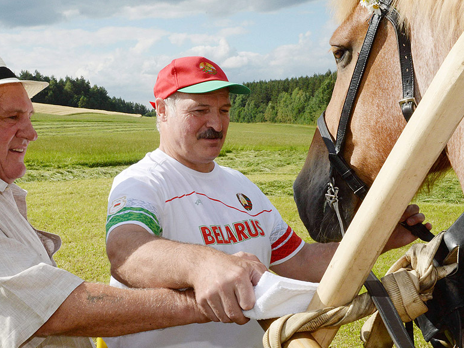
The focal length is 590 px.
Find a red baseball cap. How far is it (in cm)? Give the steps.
Position in the image: (194, 78)
Edge pixels: (156, 77), (249, 89)
Size in the image = √((249 - 156)² + (89 - 77)²) = 94 px
True size ≈ 24.8 cm
Depth = focal length × true size / size in the image = 590 × 24.8 / 94 = 155.7 cm
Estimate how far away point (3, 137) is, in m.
1.34
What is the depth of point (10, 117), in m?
1.36
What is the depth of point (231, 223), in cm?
146.1
